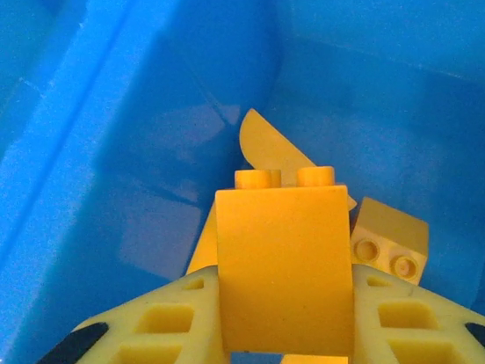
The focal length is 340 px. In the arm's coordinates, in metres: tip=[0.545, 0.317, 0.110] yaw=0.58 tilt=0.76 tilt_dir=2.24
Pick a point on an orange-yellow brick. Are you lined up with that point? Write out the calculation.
Orange-yellow brick: pixel (283, 261)
Going straight down, the gripper lands at: (286, 285)
Offset right in the picture ≈ 0.000 m
Offset up in the picture ≈ 0.006 m
Picture right, in the arm's axes = (cos(yaw), sin(yaw)) = (cos(0.58), sin(0.58)) = (0.836, 0.548)
Picture up, in the arm's axes = (-sin(yaw), cos(yaw)) = (-0.548, 0.836)
Move = offset right × picture right + offset up × picture up = 0.000 × (0.836, 0.548) + 0.006 × (-0.548, 0.836) = (-0.003, 0.005) m
Goal = tip + move = (0.545, 0.317) + (-0.003, 0.005) = (0.542, 0.322) m
Length of the move = √((-0.003)² + 0.005²) = 0.006 m
Lined up (within 0.02 m)? 0.006 < 0.02, so yes
